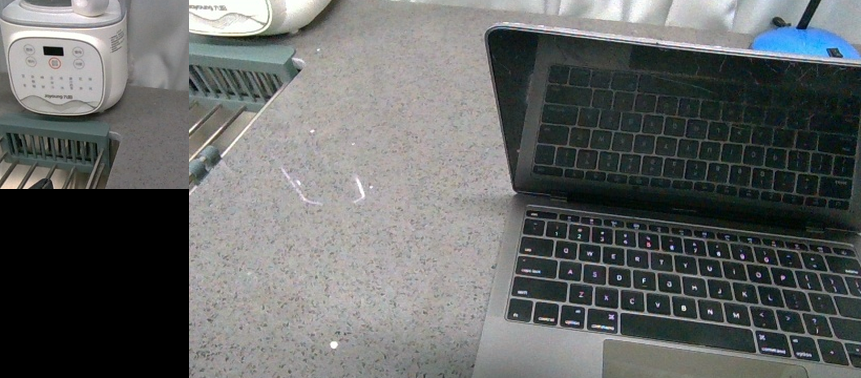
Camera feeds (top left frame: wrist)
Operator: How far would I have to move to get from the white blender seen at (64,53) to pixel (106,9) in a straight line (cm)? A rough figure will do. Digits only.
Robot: 10
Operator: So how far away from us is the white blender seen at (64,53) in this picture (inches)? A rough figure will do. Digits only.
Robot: 20
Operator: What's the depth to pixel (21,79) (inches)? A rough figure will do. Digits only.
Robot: 21
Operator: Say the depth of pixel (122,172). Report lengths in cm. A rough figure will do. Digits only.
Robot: 46
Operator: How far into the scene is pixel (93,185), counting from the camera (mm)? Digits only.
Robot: 507
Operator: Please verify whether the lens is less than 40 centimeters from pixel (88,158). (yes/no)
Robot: no
